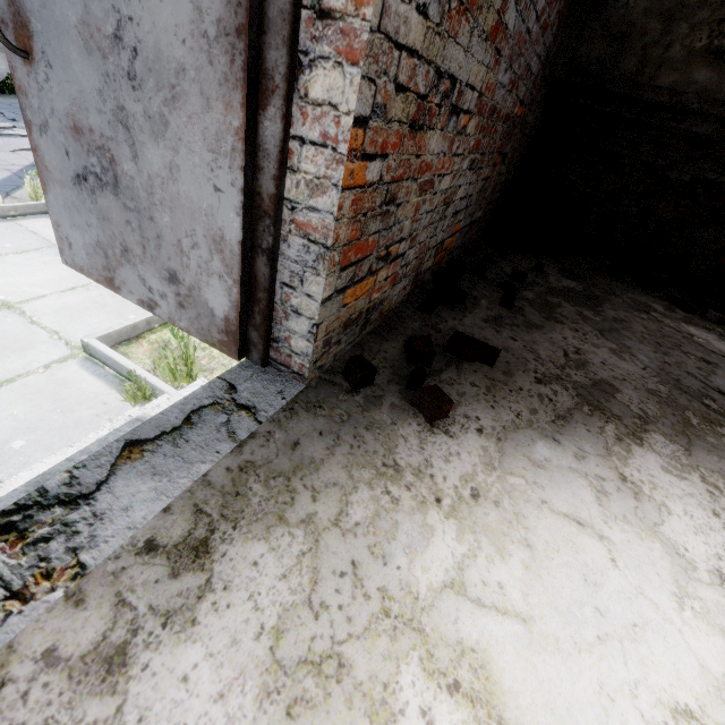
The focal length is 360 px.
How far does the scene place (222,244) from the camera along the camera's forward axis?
4.30ft

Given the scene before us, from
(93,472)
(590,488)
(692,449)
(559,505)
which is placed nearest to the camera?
(93,472)

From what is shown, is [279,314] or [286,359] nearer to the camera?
[279,314]

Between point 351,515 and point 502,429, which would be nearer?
point 351,515

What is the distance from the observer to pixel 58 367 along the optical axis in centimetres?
287

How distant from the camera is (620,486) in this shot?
1.49m

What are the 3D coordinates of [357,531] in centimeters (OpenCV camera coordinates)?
(-2, 51, 108)

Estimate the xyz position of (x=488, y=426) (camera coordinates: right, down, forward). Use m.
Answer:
(0.56, 0.28, 1.61)

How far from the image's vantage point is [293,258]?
1.28 m

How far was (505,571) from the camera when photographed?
1.09m

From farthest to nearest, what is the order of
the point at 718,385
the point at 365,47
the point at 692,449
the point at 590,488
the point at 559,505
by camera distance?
1. the point at 718,385
2. the point at 692,449
3. the point at 590,488
4. the point at 559,505
5. the point at 365,47

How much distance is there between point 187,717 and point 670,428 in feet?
7.70

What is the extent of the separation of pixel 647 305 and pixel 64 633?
4.70m

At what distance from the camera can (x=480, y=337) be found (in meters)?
2.28

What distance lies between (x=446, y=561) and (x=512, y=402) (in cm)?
95

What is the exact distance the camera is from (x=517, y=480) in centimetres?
139

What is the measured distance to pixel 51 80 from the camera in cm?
134

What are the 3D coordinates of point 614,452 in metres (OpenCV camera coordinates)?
(1.16, 0.41, 1.66)

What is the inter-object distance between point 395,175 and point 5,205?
5.71 metres

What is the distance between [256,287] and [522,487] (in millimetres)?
1264

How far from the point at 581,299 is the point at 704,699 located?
3.02 m

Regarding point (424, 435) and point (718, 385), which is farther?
point (718, 385)

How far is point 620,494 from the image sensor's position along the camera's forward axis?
1457mm
